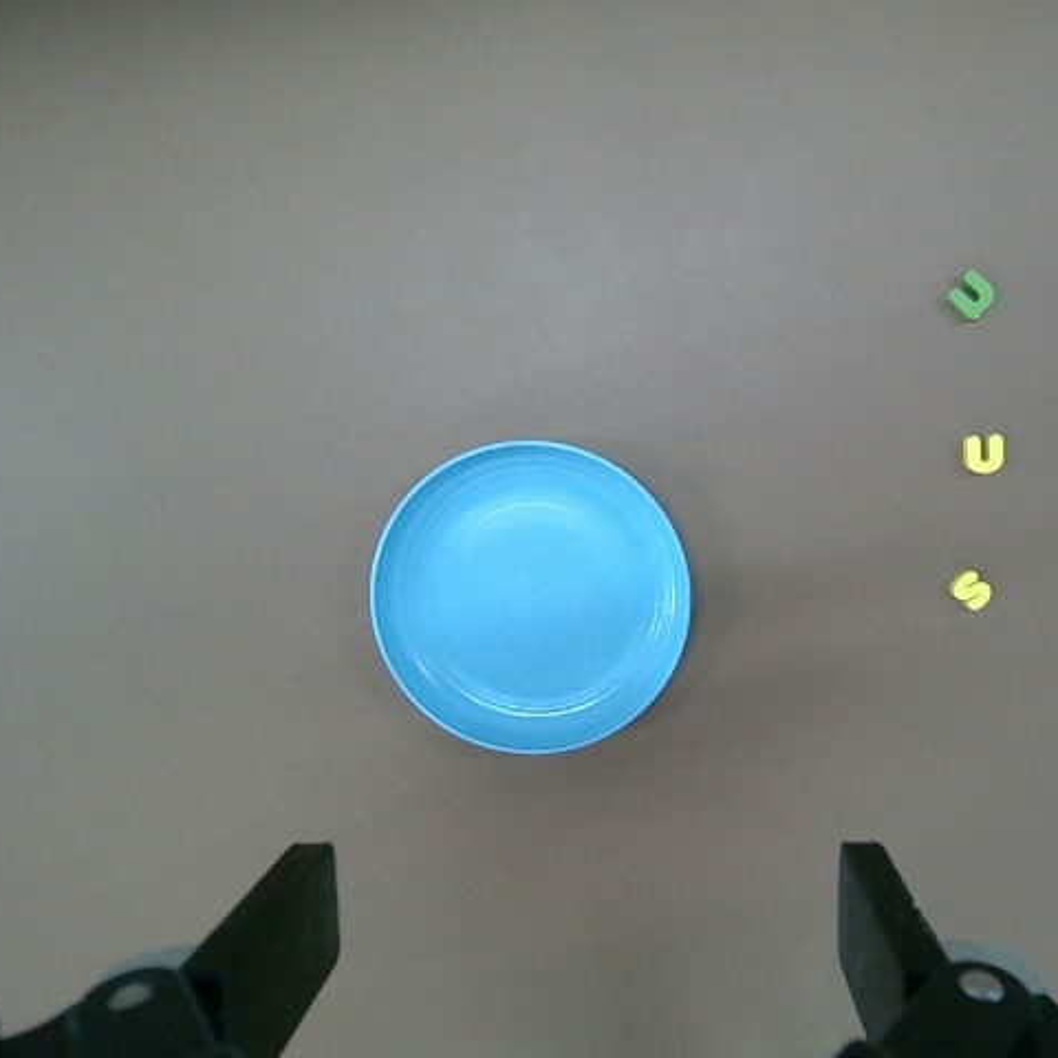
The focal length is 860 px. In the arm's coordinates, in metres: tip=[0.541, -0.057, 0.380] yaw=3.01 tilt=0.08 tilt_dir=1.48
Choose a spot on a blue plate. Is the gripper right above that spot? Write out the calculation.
Blue plate: pixel (532, 578)
Going straight down, the gripper lands at: (625, 539)
Offset right in the image ≈ -0.060 m
Offset up in the image ≈ -0.024 m
Image right, in the arm's axes = (cos(yaw), sin(yaw)) = (cos(3.01), sin(3.01)) = (-0.991, 0.131)
Image up, in the arm's axes = (-sin(yaw), cos(yaw)) = (-0.131, -0.991)
Move = offset right × image right + offset up × image up = -0.060 × (-0.991, 0.131) + (-0.024) × (-0.131, -0.991) = (0.063, 0.016) m
New position = tip + move = (0.541, -0.057) + (0.063, 0.016) = (0.604, -0.041) m
Distance to move = √(0.063² + 0.016²) = 0.065 m
Lined up (within 0.02 m)? 0.065 ≥ 0.02, so no
